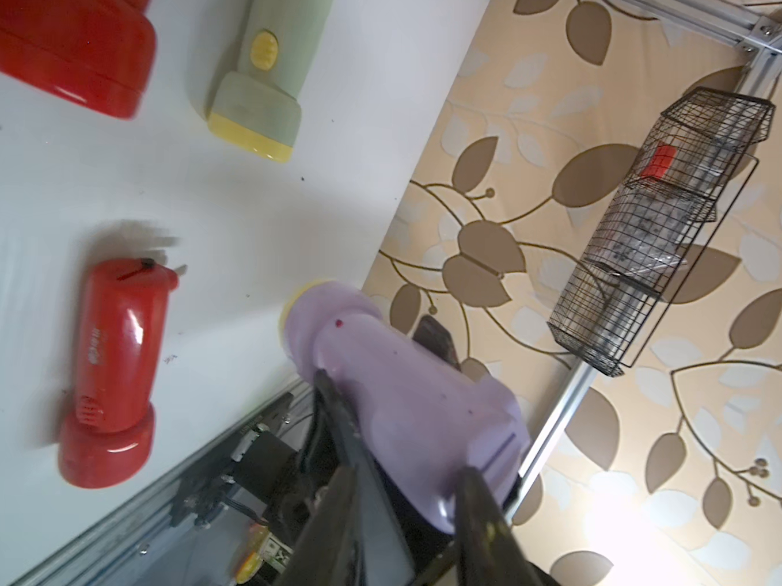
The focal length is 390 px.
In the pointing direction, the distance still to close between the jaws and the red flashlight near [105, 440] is 9 cm.
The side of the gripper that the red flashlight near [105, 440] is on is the left.
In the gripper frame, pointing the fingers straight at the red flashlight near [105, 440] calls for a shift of 17 cm left and 9 cm down.
